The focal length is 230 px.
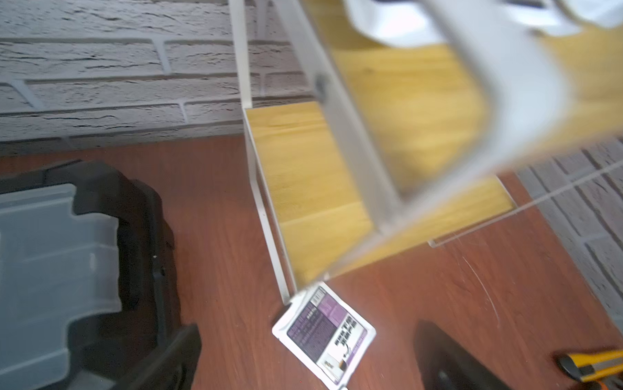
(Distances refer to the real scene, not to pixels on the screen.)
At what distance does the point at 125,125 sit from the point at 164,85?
10.2cm

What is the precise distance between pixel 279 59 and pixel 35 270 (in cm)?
35.1

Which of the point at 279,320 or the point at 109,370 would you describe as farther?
the point at 279,320

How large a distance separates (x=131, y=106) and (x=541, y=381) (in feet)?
2.486

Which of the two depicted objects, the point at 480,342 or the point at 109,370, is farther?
the point at 480,342

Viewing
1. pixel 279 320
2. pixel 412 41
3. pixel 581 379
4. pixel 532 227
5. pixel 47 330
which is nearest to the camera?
pixel 412 41

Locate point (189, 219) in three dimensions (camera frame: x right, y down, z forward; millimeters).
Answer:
(-193, 37, 363)

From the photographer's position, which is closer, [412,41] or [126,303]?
[412,41]

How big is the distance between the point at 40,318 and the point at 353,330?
32.2 centimetres

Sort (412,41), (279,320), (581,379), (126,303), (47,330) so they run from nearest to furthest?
(412,41)
(47,330)
(126,303)
(279,320)
(581,379)

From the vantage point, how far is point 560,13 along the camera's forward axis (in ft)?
0.282

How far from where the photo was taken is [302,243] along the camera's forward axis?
0.214 metres

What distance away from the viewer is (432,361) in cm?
8.3

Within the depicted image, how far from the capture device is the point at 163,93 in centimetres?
35.2

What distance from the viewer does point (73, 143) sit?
1.223ft

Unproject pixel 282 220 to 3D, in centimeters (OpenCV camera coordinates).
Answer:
(-2.8, 2.3, 22.0)

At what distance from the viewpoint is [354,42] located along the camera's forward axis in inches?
2.52

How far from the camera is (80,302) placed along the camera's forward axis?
15.2 cm

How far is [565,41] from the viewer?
0.278 feet

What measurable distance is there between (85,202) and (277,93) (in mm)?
314

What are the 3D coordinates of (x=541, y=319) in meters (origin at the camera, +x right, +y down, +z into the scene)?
(0.407, 0.206, 0.408)

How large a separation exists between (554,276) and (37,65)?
87.4cm

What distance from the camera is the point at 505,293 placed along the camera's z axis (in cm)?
41.5
